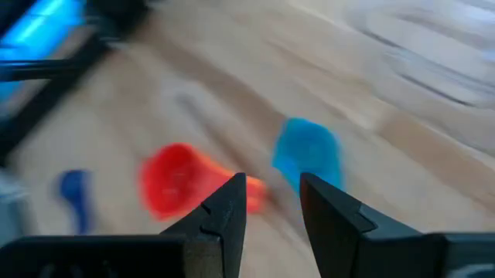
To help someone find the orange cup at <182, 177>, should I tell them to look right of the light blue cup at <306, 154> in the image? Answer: No
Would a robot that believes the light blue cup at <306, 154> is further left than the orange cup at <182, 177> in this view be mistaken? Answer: Yes
